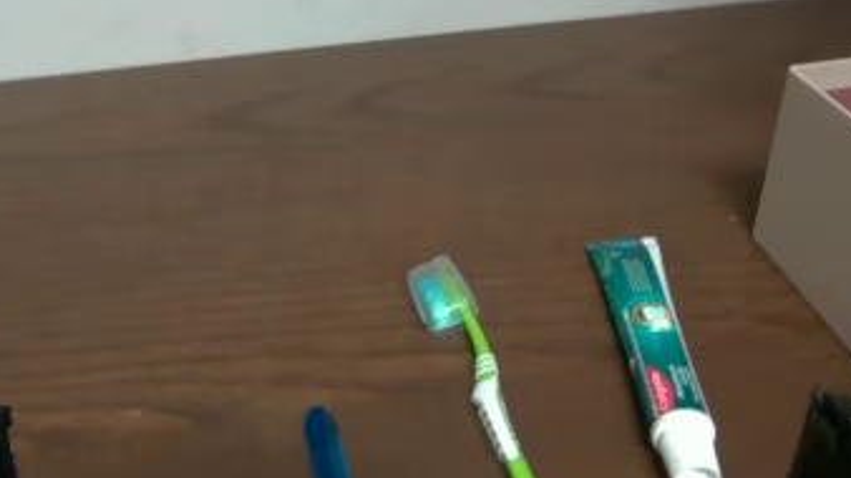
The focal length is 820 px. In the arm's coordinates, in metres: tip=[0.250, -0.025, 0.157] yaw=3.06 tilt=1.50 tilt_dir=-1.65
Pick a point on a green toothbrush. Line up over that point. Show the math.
Green toothbrush: at (441, 293)
Spot straight below the gripper: below the picture
Error right in the picture ≈ 0.018 m
Error up in the picture ≈ 0.217 m
Picture right, in the arm's axes = (cos(yaw), sin(yaw)) = (cos(3.06), sin(3.06)) = (-0.997, 0.082)
Picture up, in the arm's axes = (-sin(yaw), cos(yaw)) = (-0.082, -0.997)
Move = error right · picture right + error up · picture up = 0.018 · (-0.997, 0.082) + 0.217 · (-0.082, -0.997) = (-0.036, -0.215) m
Goal = tip + move = (0.250, -0.025) + (-0.036, -0.215) = (0.214, -0.240) m
Distance to move = √((-0.036)² + (-0.215)²) = 0.218 m
Already lined up (within 0.02 m)? 0.218 ≥ 0.02, so no
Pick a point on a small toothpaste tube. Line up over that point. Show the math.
Small toothpaste tube: at (625, 260)
Spot straight below the gripper: below the picture
Error right in the picture ≈ 0.102 m
Error up in the picture ≈ 0.228 m
Picture right, in the arm's axes = (cos(yaw), sin(yaw)) = (cos(3.06), sin(3.06)) = (-0.997, 0.082)
Picture up, in the arm's axes = (-sin(yaw), cos(yaw)) = (-0.082, -0.997)
Move = error right · picture right + error up · picture up = 0.102 · (-0.997, 0.082) + 0.228 · (-0.082, -0.997) = (-0.120, -0.219) m
Goal = tip + move = (0.250, -0.025) + (-0.120, -0.219) = (0.130, -0.244) m
Distance to move = √((-0.120)² + (-0.219)²) = 0.250 m
Already lined up (within 0.02 m)? 0.250 ≥ 0.02, so no
